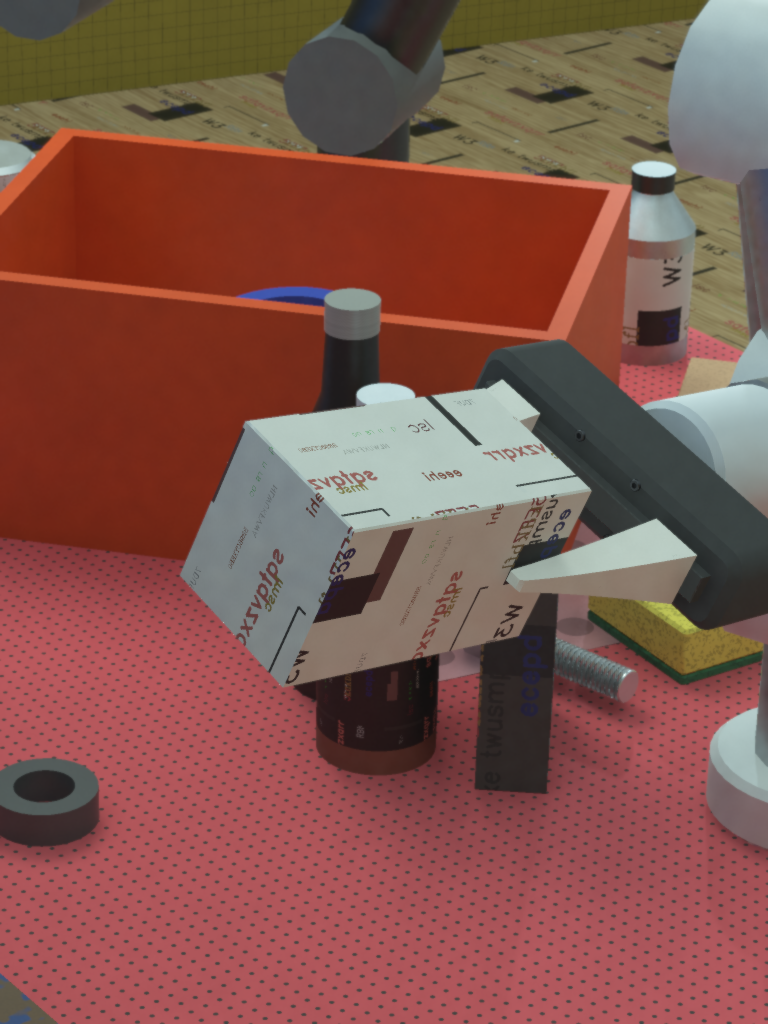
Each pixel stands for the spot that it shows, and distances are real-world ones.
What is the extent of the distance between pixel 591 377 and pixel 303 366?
0.515 m

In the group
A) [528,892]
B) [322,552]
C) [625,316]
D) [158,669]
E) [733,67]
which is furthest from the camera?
[625,316]

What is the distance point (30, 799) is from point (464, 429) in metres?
0.519

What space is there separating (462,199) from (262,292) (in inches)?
5.77

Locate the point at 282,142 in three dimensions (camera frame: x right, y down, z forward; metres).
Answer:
(-0.150, -0.546, 4.674)

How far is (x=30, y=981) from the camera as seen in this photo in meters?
1.514

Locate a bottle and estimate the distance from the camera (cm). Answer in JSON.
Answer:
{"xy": [657, 269], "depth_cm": 215.3}

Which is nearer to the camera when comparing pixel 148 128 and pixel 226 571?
pixel 226 571

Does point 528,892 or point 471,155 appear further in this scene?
point 471,155

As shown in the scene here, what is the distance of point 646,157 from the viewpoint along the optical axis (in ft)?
15.277

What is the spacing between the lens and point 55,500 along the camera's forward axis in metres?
1.908

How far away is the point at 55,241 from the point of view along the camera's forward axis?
81.19 inches

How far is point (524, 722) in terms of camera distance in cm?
165.9

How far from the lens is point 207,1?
15.951 feet

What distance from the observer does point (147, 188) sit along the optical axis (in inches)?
81.84

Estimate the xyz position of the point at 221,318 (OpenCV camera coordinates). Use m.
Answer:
(-0.094, -0.112, 1.830)

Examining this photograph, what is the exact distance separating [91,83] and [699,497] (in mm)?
3654

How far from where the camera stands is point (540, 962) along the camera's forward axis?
5.048 ft
